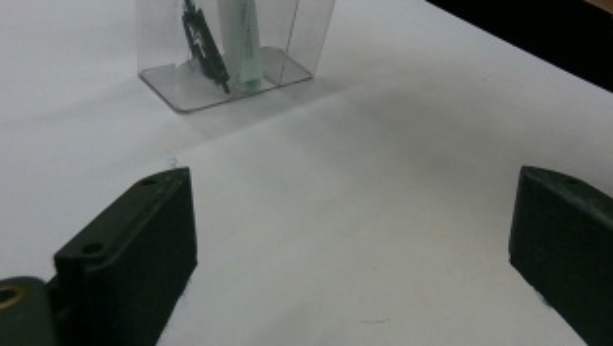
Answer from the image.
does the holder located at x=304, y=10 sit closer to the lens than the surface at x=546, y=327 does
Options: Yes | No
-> No
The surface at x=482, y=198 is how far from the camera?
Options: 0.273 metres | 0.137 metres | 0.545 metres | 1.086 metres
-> 0.273 metres
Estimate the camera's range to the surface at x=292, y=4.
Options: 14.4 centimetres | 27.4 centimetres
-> 27.4 centimetres
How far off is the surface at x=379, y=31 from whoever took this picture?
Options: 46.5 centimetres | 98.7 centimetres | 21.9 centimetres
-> 46.5 centimetres
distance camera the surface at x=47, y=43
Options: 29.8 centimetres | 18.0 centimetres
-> 29.8 centimetres
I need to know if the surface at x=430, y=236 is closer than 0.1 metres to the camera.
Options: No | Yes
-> No
